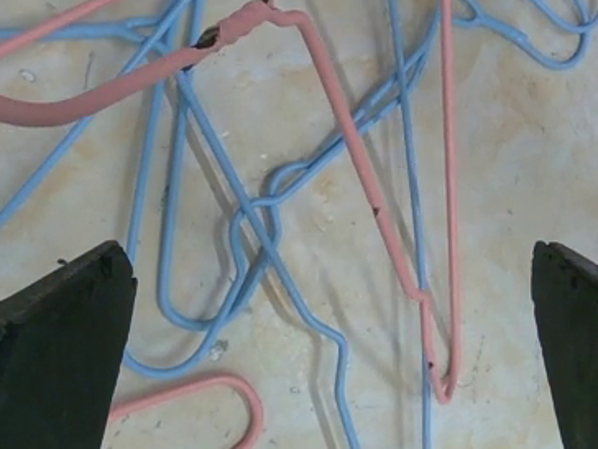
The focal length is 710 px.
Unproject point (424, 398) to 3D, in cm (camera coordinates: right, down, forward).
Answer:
(5.8, 8.0, 33.3)

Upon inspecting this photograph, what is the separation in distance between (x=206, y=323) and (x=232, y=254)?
30mm

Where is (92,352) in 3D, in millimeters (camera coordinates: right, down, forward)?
(-36, 22, 128)

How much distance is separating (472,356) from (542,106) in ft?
0.450

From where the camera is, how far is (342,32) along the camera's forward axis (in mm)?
324

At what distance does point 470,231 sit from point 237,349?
129 mm

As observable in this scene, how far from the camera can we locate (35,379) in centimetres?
10.4

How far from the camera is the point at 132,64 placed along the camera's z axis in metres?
0.282

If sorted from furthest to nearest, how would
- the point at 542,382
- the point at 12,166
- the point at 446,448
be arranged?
the point at 542,382 → the point at 446,448 → the point at 12,166

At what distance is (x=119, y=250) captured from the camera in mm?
145

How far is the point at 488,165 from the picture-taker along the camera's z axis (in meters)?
0.354

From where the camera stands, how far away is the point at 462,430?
34.1cm

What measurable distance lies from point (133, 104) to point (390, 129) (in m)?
0.119

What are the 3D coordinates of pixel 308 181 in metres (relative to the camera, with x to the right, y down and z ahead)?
(0.004, -0.019, 0.315)

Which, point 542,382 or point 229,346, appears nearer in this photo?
point 229,346

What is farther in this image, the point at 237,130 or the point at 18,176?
the point at 237,130

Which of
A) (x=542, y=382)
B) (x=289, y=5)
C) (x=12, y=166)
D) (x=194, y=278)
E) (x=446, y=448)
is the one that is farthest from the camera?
(x=542, y=382)

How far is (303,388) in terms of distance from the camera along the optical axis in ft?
1.015

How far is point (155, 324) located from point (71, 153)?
74 millimetres

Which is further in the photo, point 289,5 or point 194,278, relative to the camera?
point 289,5

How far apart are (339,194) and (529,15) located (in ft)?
0.505

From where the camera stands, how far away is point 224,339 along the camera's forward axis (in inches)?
11.67

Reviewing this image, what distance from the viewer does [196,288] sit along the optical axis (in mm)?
292
